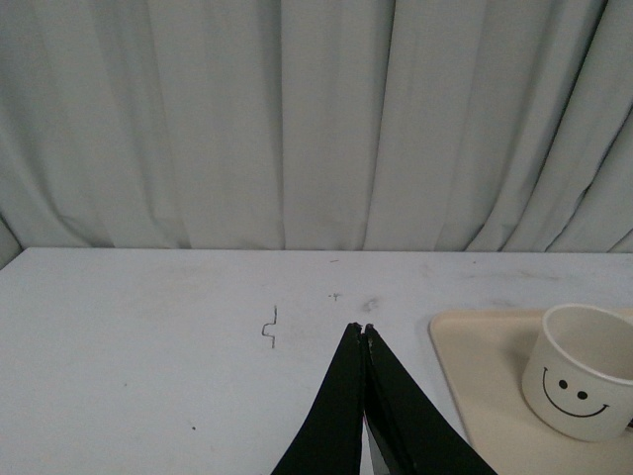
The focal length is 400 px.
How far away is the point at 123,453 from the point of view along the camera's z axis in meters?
0.331

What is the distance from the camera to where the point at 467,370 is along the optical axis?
41.2 cm

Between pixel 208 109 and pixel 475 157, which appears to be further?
pixel 475 157

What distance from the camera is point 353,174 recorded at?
20.24 inches

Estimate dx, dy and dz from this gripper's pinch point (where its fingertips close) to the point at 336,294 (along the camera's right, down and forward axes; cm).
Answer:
(1.8, 4.5, 41.7)

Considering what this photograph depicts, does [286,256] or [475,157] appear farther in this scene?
[286,256]

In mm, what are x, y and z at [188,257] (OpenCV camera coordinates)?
(-190, 21, 587)

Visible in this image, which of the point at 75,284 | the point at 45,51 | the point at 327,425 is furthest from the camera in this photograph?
the point at 75,284

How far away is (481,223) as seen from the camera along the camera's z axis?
0.578 meters

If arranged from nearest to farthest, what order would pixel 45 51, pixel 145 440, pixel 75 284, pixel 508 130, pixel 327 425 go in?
pixel 327 425
pixel 145 440
pixel 45 51
pixel 508 130
pixel 75 284

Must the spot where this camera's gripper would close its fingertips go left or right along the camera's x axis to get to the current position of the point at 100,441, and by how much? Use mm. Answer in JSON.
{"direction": "left", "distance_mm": 196}

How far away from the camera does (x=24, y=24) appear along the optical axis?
0.416m

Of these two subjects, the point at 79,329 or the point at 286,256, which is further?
the point at 286,256

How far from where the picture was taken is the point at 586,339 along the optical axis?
38.4cm

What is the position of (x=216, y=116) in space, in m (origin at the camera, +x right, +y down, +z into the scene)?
(-0.119, -0.151, 0.467)

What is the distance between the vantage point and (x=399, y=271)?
565 mm

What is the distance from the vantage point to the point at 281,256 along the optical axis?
593 millimetres

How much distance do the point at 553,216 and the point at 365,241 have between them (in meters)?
0.269

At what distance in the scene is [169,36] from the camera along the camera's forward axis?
41.6 cm

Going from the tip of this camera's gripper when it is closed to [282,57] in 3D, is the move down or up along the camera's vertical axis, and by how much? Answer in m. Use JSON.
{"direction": "up", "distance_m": 0.225}

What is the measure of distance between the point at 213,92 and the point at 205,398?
0.331 meters

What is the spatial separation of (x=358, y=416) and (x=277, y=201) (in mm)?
488

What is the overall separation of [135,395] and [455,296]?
0.393 metres

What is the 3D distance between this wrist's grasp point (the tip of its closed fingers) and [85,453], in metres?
0.344

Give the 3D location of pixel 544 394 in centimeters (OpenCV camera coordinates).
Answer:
(20.2, 13.3, 34.6)

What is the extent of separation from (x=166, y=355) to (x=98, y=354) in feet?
0.243

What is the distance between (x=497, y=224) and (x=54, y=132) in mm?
605
